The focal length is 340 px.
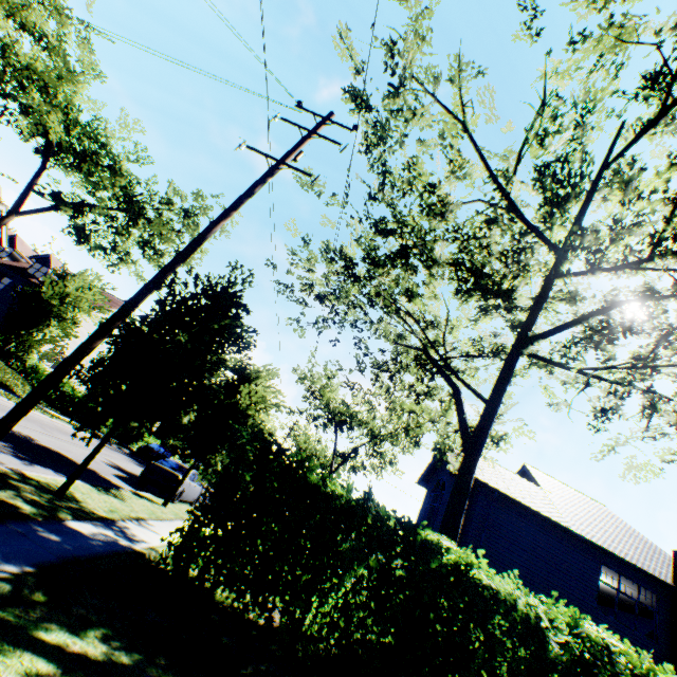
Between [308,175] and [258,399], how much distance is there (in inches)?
355

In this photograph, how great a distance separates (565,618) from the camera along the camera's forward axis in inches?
267

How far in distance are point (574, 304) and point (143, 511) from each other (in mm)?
13506

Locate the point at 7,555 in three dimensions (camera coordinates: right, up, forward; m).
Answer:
(-4.04, -2.65, 4.13)

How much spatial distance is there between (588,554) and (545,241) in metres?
16.4

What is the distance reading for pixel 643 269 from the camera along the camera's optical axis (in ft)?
26.3

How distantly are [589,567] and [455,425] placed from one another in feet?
38.7

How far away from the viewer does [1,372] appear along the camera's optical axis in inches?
896

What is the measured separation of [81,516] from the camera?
690 centimetres

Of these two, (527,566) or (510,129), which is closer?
(510,129)

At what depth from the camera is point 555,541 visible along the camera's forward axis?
16.4 meters

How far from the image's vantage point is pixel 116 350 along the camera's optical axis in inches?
336

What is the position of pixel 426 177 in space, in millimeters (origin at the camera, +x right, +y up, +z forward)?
(2828, 5164, 10836)

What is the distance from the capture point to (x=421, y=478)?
21.4 meters

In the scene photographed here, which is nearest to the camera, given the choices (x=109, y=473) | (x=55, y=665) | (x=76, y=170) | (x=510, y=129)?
(x=55, y=665)

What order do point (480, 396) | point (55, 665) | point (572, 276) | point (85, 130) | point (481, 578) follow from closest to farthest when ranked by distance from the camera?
1. point (55, 665)
2. point (481, 578)
3. point (572, 276)
4. point (480, 396)
5. point (85, 130)

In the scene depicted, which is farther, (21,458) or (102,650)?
(21,458)

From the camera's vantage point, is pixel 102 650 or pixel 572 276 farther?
pixel 572 276

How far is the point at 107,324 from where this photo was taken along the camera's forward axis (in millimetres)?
6316

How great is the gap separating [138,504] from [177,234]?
800 inches

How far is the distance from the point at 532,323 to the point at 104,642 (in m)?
10.3

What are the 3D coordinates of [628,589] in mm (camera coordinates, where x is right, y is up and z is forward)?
(16084, -13916, 18750)

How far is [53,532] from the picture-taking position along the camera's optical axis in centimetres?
547
